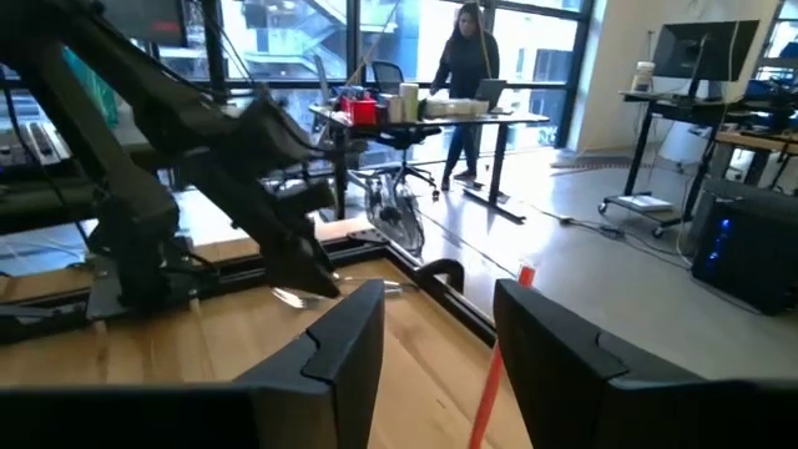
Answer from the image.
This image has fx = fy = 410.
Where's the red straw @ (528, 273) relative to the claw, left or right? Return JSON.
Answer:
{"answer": "right"}
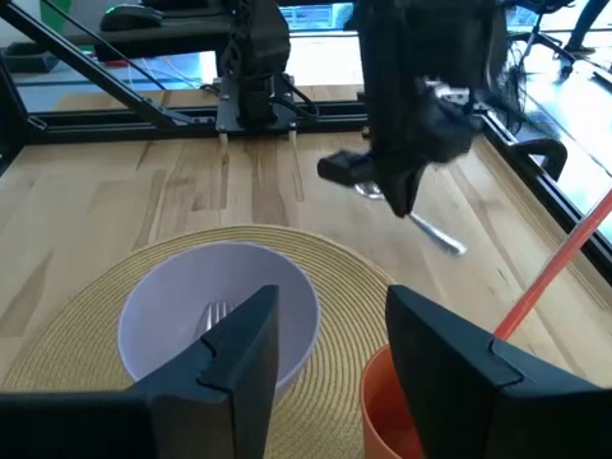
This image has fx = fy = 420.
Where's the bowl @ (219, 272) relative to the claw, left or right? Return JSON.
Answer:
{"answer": "left"}
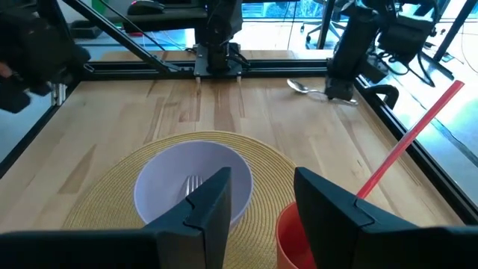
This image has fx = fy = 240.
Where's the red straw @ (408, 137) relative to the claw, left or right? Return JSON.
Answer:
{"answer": "right"}
